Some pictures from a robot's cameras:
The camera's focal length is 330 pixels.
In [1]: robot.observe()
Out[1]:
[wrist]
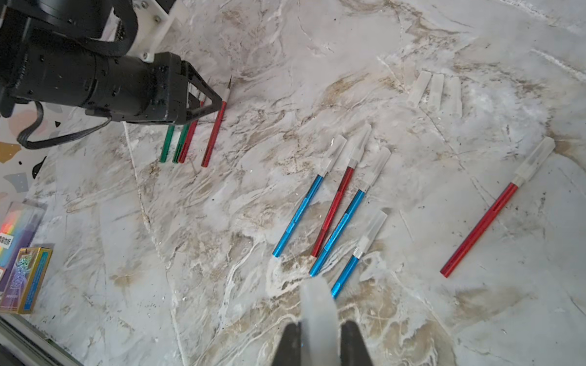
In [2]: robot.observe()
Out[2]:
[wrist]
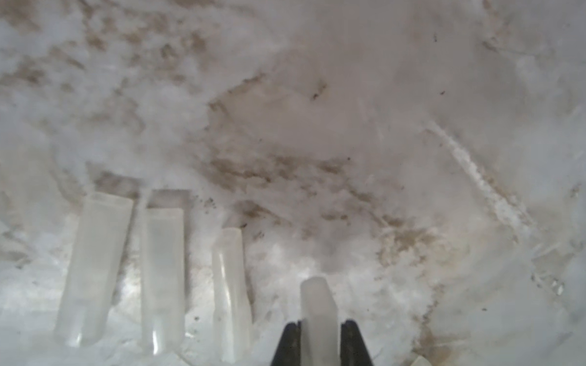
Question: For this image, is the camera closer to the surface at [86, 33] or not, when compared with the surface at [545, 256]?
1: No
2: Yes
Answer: 2

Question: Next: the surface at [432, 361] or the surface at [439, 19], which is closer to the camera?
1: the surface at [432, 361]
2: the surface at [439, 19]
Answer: 2

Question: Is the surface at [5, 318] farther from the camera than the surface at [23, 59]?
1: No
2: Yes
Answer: 2

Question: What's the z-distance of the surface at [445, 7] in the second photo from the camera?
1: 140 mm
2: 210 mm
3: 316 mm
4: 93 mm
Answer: 4

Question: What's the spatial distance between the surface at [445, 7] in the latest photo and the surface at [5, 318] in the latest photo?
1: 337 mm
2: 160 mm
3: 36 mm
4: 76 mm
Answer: 2

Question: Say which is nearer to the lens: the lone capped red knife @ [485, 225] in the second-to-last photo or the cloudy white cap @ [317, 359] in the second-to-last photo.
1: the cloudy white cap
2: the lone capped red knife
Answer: 1

